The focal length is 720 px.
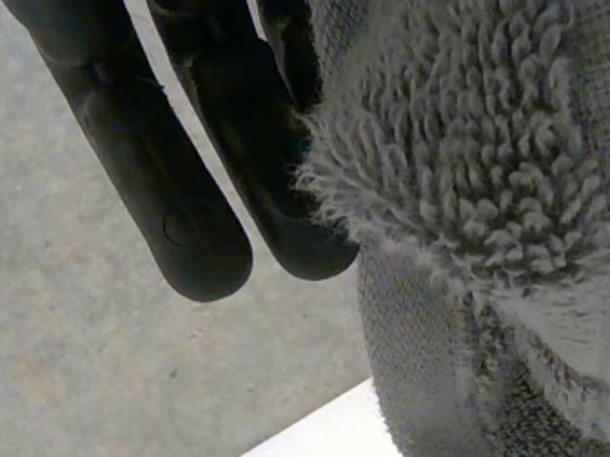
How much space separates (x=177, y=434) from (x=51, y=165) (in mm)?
261

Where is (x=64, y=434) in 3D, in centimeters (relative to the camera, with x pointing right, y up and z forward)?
(-20.8, -18.1, 63.9)

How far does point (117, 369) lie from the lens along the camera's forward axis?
2.129 ft

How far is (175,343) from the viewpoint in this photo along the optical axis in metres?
0.661

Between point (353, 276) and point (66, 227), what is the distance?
26.2cm

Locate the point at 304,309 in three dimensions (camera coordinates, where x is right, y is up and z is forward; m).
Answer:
(0.001, -0.078, 0.689)

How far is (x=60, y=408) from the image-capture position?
0.638 m

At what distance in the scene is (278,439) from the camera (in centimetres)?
66.2

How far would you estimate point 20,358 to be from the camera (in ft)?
2.070

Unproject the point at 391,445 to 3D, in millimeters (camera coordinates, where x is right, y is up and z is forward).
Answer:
(66, -166, 532)

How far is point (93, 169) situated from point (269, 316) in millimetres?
202

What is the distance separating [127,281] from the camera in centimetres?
65.1

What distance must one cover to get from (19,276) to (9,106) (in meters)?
0.141

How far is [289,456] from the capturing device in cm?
61.5

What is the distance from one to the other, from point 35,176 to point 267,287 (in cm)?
21.9

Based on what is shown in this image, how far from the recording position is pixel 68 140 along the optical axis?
2.095 feet

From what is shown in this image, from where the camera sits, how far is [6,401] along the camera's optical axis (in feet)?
2.062
